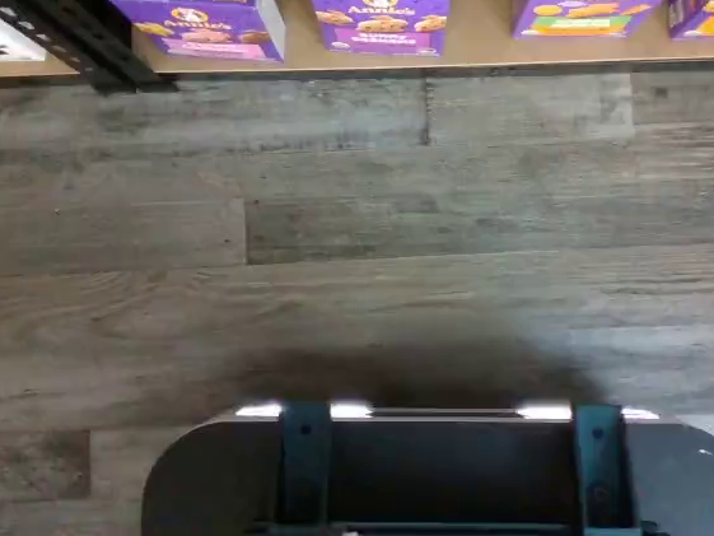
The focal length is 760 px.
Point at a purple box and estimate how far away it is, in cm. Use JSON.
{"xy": [199, 8], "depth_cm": 73.2}
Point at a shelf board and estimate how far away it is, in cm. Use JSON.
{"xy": [484, 50], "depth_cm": 92.9}
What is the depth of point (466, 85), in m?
0.995
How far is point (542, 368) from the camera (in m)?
0.963
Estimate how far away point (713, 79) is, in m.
0.997
